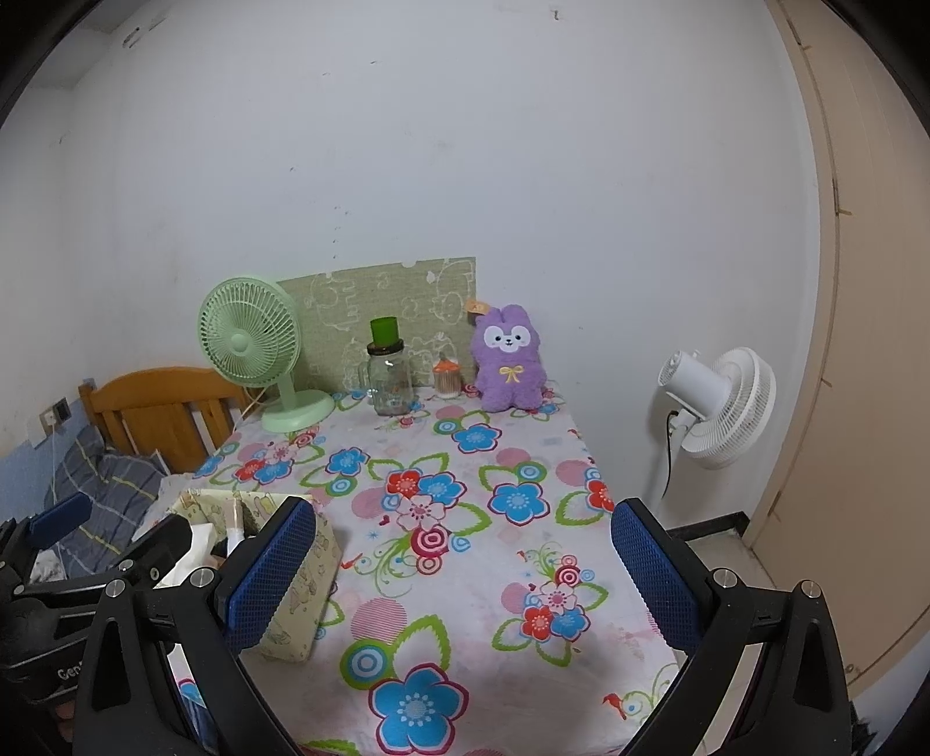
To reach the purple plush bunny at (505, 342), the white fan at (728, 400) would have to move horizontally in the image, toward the left.
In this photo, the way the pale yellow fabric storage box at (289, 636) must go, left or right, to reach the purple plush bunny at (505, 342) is right.
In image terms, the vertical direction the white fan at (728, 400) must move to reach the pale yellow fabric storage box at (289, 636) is down.
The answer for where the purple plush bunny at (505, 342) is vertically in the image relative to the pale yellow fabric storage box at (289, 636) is up.
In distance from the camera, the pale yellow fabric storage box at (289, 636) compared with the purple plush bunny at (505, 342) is closer.
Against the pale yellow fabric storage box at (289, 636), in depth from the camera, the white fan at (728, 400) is farther.
